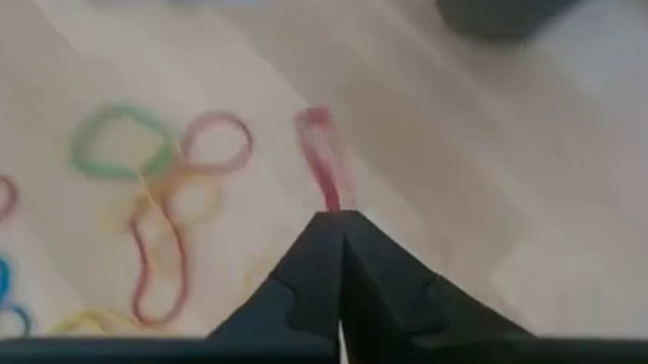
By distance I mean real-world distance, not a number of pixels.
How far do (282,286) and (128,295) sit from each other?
25.6cm

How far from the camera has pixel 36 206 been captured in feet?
1.011

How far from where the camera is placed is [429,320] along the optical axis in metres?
0.066

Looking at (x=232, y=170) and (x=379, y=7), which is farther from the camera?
(x=379, y=7)

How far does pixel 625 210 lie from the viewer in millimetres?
325

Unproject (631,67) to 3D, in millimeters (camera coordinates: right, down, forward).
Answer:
(204, -77, 352)

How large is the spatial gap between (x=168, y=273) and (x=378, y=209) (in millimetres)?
135

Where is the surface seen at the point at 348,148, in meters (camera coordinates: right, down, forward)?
(0.015, -0.022, 0.329)

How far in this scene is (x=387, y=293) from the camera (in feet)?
0.237

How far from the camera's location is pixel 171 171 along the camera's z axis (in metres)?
0.319

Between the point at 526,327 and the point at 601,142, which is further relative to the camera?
the point at 601,142

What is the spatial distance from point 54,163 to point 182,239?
102 mm

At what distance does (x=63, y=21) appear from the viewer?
1.131 feet

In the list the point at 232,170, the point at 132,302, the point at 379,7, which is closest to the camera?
the point at 132,302

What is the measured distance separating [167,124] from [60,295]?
12.5cm

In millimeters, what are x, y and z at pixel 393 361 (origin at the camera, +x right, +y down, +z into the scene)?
(9, 23, 66)

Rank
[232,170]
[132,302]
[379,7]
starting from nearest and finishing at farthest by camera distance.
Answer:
1. [132,302]
2. [232,170]
3. [379,7]

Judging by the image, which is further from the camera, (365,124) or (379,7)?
(379,7)

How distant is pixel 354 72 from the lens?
34.3 cm

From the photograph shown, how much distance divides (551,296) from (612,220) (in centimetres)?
6.3

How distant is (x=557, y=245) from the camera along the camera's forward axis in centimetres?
31.8

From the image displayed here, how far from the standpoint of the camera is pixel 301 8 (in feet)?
1.166

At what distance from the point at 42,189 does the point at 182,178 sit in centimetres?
9.2
